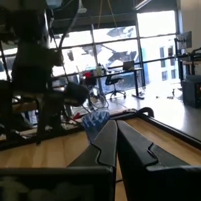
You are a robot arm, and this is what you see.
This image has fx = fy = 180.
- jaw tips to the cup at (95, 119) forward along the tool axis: 40 cm
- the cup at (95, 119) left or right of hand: left
